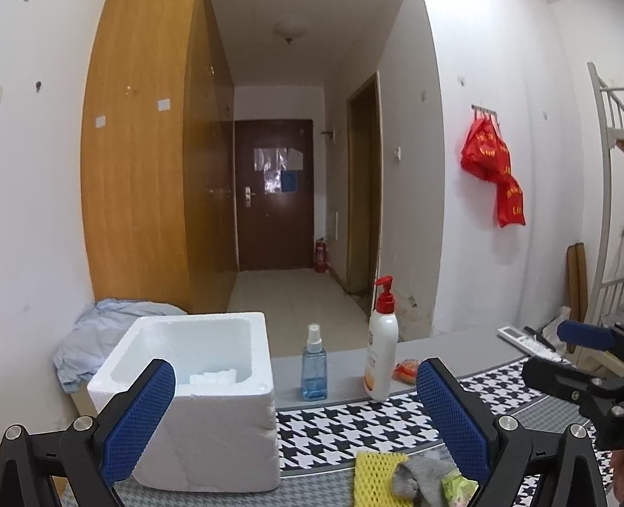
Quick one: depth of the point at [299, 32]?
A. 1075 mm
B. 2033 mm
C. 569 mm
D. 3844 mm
B.

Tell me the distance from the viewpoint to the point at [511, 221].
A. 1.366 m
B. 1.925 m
A.

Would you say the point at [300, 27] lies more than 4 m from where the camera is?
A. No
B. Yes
A.

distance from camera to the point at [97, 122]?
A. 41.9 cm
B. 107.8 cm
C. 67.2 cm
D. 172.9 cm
B.

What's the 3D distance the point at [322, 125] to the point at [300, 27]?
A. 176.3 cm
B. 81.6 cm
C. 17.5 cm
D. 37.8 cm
A.

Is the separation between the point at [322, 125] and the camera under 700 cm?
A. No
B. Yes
B.

